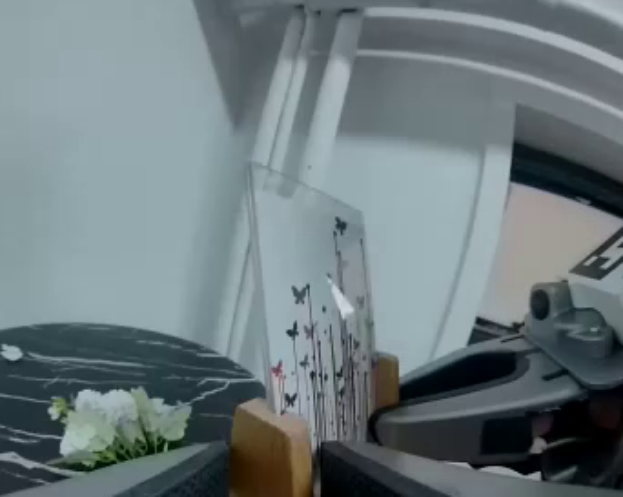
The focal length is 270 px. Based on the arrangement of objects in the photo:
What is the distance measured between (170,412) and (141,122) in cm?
86.0

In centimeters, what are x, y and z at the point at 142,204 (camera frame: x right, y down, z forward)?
(-55.5, -16.9, 83.4)

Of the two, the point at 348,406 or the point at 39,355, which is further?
the point at 39,355

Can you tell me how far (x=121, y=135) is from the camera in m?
0.716

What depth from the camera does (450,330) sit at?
2.938 feet

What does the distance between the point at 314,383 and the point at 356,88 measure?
1199 mm

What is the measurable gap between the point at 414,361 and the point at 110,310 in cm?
108.4

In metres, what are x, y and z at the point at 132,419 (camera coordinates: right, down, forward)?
(-0.256, 0.239, 0.290)

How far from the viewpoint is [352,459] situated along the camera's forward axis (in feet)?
0.267

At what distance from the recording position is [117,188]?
736mm

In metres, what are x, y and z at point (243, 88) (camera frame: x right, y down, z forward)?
(-0.284, -0.739, 1.189)

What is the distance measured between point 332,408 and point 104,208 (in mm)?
888

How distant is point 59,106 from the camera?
1.719 feet

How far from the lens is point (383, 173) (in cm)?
101.7

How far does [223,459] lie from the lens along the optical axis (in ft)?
0.258

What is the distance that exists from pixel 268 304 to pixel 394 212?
0.963m

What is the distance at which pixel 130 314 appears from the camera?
2.699 feet

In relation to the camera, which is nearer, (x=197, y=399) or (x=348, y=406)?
(x=348, y=406)

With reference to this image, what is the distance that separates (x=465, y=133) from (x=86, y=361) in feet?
4.370

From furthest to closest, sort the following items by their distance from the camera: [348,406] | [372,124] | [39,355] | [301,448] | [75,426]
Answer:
[372,124] > [39,355] > [75,426] > [348,406] > [301,448]

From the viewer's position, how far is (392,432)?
0.113 m

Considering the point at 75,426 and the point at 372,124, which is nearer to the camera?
the point at 75,426

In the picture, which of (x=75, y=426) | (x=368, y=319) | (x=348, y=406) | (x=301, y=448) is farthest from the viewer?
(x=75, y=426)
